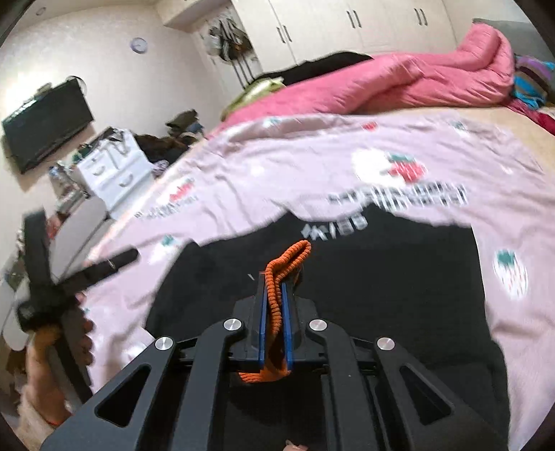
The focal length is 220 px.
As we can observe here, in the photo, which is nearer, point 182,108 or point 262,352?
point 262,352

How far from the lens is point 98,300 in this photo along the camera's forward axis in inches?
13.98

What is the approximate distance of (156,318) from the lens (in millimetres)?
250

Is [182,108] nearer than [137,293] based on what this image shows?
No

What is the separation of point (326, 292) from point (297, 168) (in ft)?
1.05

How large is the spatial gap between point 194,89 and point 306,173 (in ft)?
9.55

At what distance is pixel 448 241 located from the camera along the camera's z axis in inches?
8.13

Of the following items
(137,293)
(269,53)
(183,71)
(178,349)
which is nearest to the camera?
(178,349)

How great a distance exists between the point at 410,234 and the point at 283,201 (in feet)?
0.77

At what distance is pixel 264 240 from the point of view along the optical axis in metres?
0.33

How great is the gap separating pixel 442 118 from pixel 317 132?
0.41m

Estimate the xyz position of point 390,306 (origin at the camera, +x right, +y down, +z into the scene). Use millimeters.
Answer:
(114, 81, 189)

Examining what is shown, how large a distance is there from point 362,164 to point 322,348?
42.0 centimetres

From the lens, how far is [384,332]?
0.564ft

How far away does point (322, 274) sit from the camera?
0.822 feet

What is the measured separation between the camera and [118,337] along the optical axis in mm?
260

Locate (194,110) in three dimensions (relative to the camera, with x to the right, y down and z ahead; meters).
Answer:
(-0.916, -1.276, 2.067)

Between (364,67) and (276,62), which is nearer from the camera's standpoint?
(364,67)

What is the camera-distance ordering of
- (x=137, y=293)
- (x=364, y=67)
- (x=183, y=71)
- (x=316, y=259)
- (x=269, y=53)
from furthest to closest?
(x=183, y=71) > (x=269, y=53) > (x=364, y=67) > (x=137, y=293) > (x=316, y=259)

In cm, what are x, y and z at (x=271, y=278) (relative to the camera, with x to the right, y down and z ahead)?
(-0.3, 2.6, 10.7)

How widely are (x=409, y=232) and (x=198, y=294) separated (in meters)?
0.29

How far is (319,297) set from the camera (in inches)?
9.01

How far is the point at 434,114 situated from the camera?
0.52 metres
